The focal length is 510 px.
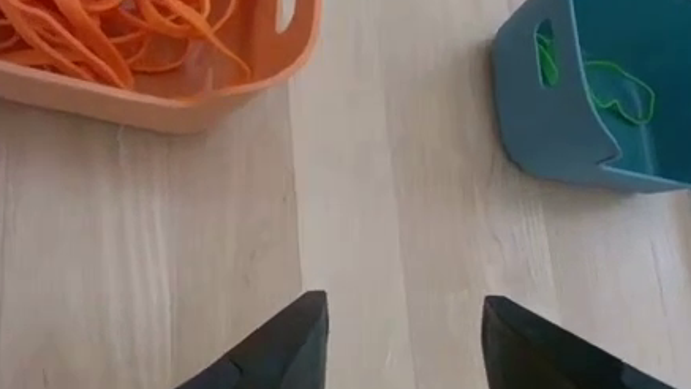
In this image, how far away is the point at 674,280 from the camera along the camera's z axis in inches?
12.21

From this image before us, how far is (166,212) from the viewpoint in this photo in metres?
0.176

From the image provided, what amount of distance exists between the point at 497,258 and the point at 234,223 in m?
0.128

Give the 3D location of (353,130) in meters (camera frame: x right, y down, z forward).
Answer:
(0.004, -0.027, 0.222)

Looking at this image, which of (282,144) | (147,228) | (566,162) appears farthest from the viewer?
(566,162)

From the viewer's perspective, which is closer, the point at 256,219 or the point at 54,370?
the point at 54,370

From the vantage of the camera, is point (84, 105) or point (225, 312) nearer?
point (84, 105)

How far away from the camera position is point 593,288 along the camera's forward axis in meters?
0.271

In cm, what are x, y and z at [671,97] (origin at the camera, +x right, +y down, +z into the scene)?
(20.3, -6.1, 31.6)

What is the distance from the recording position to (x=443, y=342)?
21.5 centimetres

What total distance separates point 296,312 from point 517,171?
0.202 metres

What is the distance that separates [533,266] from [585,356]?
0.623ft

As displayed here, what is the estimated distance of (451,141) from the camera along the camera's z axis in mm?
248

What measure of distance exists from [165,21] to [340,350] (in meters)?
0.127

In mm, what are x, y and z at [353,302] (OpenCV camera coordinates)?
(3, 43, 200)

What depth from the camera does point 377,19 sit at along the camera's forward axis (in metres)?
0.245

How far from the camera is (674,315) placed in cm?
30.1

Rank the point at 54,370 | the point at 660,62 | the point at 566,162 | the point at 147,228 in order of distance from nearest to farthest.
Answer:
the point at 54,370 < the point at 147,228 < the point at 566,162 < the point at 660,62

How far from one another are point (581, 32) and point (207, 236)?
0.792ft

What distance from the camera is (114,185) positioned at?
170 mm

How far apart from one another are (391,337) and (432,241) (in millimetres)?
48

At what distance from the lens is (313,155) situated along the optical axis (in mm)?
209

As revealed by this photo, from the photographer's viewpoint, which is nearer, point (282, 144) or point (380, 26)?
point (282, 144)
